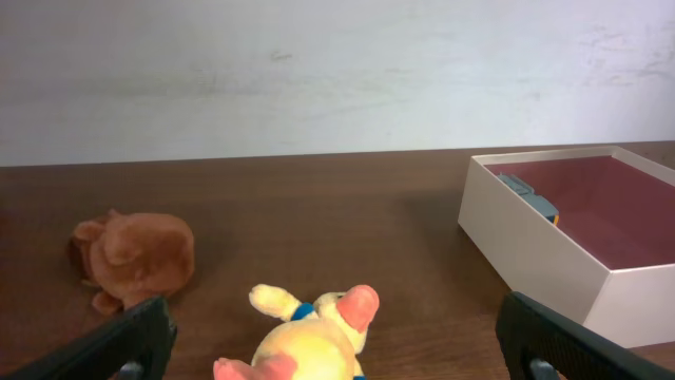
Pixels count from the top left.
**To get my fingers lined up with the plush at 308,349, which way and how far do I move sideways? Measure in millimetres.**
left by 18

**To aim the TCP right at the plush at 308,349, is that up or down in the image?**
down

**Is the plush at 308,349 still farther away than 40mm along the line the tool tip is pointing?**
Yes.

